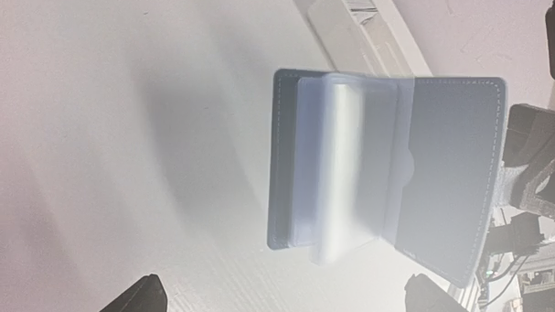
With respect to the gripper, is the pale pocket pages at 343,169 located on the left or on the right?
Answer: Right
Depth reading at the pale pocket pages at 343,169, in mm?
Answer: 136 millimeters
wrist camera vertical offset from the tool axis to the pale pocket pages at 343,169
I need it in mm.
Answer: 16 millimeters up
